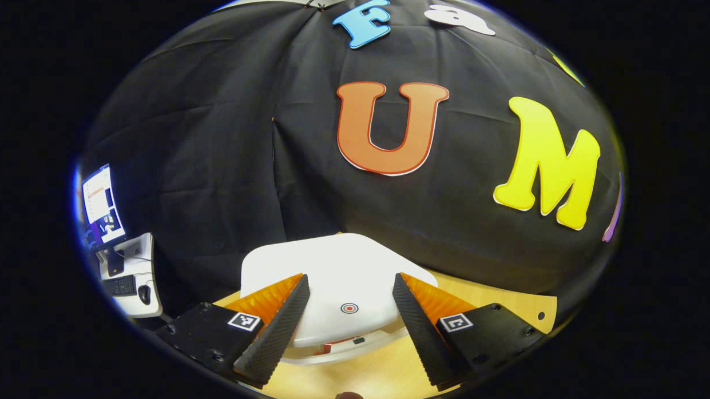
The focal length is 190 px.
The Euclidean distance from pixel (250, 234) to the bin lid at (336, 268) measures 66.6 cm.
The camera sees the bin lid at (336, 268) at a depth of 18.5 cm.
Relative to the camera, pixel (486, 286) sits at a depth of 41.8 cm.
